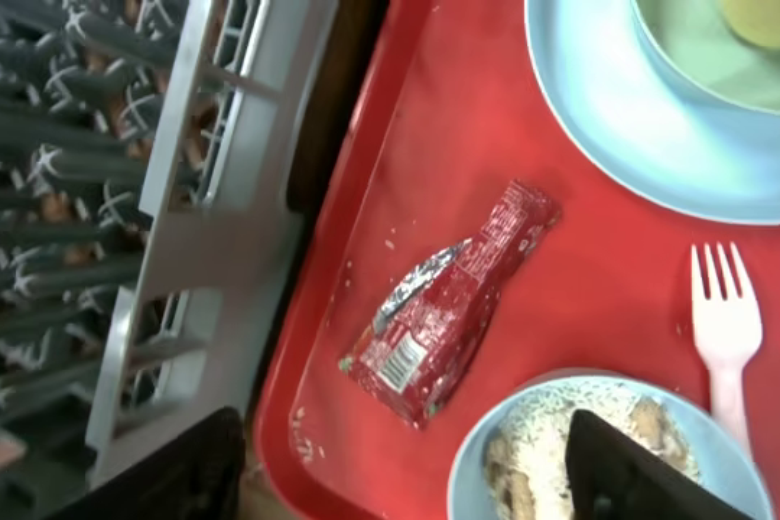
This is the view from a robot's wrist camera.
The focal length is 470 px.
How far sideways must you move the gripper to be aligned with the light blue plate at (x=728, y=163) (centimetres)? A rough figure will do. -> 14 cm right
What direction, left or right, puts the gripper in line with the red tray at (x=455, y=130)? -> right
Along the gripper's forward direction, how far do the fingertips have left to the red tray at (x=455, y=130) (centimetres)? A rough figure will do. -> 16 cm
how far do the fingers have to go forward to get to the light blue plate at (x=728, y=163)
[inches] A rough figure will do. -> 5 in
